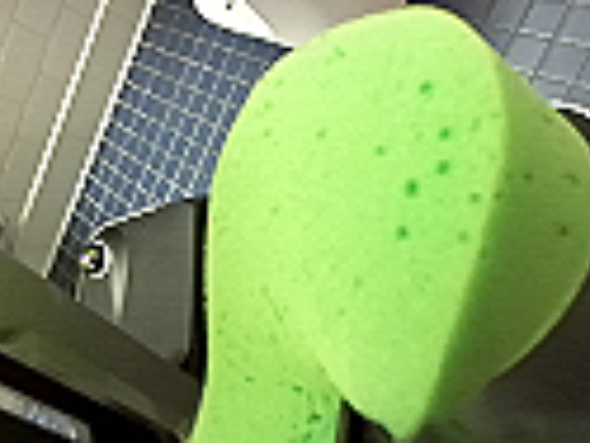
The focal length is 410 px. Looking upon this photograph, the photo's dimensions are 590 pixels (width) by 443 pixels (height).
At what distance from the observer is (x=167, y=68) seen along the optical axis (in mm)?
981

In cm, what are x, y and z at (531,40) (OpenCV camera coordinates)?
(34.0, -26.2, 58.4)

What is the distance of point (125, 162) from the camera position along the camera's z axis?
102.7cm

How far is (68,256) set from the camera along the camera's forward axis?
3.636 ft

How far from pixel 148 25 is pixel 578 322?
109.0 cm

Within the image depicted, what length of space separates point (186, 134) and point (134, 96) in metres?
0.221

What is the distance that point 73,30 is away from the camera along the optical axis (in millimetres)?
946

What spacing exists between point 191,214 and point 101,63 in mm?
718

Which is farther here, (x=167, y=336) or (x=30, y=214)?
(x=30, y=214)

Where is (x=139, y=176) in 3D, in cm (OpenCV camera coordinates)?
(-37.1, -10.7, 99.4)

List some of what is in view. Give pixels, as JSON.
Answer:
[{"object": "bright green sponge", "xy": [394, 237]}]

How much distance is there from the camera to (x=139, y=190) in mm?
989

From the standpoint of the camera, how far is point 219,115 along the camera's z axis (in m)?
0.879

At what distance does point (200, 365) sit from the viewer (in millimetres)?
471

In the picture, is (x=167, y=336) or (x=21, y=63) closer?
(x=167, y=336)

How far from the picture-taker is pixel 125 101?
3.448 feet

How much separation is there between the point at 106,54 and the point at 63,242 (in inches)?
19.93
